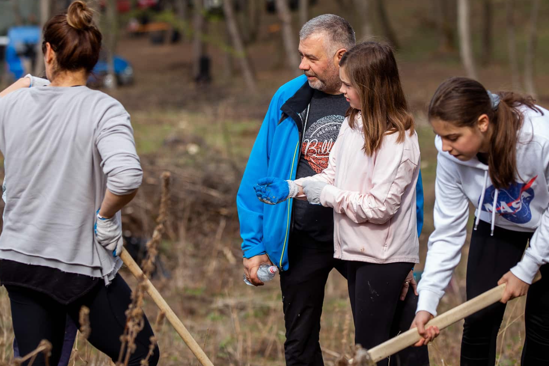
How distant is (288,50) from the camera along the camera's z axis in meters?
16.6

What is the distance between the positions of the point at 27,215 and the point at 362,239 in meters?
1.33

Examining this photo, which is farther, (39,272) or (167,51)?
(167,51)

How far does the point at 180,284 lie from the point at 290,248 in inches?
137

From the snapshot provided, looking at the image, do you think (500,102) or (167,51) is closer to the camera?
(500,102)

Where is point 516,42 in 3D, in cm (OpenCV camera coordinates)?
(924, -539, 2789)

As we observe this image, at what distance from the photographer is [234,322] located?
5637mm

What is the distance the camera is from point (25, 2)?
27883 millimetres

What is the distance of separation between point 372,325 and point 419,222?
511 millimetres

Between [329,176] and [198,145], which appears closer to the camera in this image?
[329,176]

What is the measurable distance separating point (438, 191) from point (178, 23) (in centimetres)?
1928

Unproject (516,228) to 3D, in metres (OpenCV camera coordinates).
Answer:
(1.05, 0.20, 3.19)

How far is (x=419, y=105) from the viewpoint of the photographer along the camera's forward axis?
18.0 metres

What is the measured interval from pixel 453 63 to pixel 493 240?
2325 centimetres

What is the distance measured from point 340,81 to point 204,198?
5.11 m

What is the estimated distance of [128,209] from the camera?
7718 millimetres

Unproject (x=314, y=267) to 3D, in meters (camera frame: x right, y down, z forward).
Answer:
(0.18, 0.38, 3.38)

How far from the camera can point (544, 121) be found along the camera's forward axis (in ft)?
9.56

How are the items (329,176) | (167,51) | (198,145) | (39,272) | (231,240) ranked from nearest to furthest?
(39,272), (329,176), (231,240), (198,145), (167,51)

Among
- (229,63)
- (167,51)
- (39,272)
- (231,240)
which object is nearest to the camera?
(39,272)

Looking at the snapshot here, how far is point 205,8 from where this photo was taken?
22.9 m

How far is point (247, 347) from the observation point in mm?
5338

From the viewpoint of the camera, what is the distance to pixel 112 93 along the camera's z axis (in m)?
18.8
